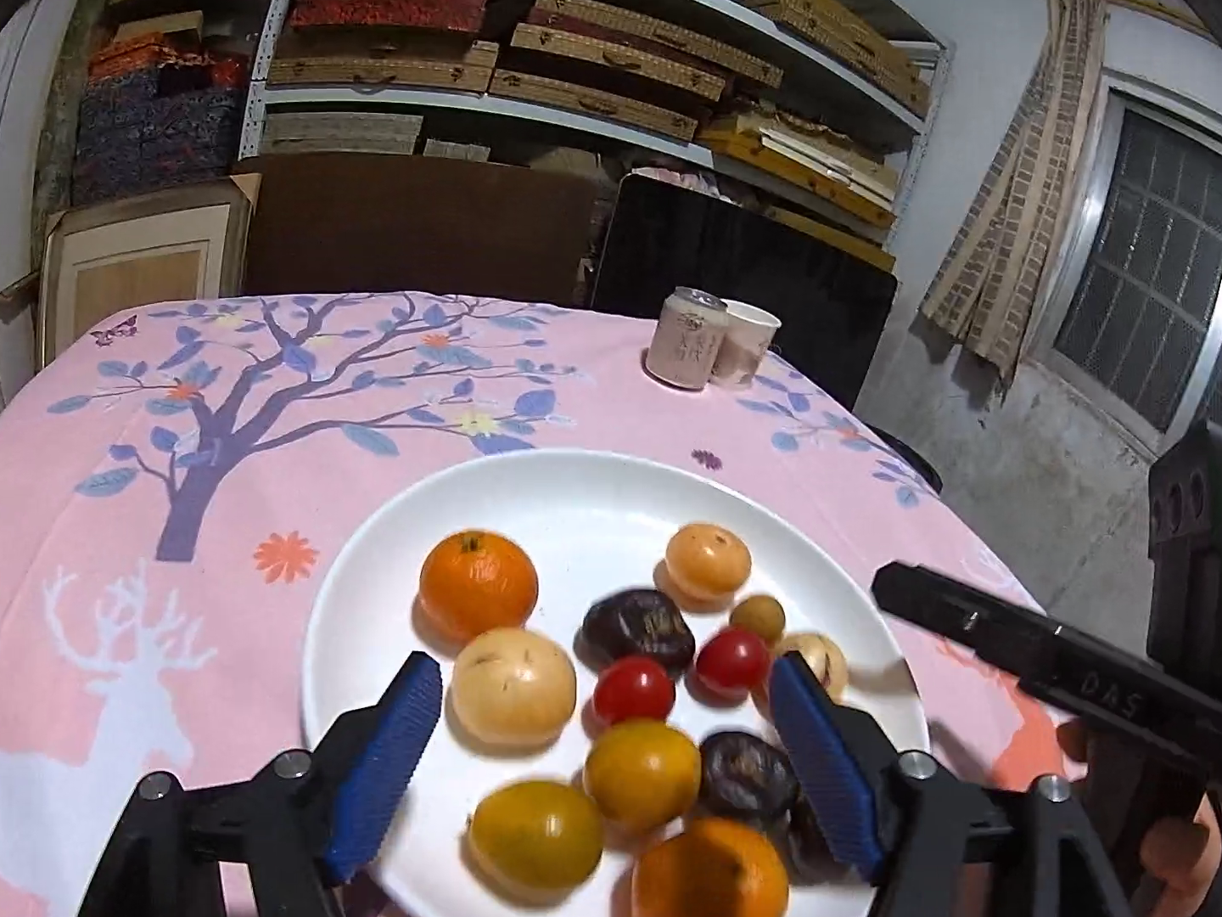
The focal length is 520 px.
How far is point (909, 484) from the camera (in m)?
0.459
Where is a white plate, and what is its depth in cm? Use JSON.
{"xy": [409, 528], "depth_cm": 21.3}
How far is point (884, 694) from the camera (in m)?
0.215
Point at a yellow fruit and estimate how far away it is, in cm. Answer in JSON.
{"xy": [642, 774], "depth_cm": 14.3}
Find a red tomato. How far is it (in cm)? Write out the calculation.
Pixel: (634, 689)
Edges: (592, 694), (674, 685)
Span in pixels = sqrt((674 - 592)**2 + (694 - 685)**2) = 82 px
True span ~ 3.0 cm
Distance from the camera = focal length * true span / span in pixels = 520 * 3.0 / 82 = 19.0 cm
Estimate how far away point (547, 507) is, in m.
0.267
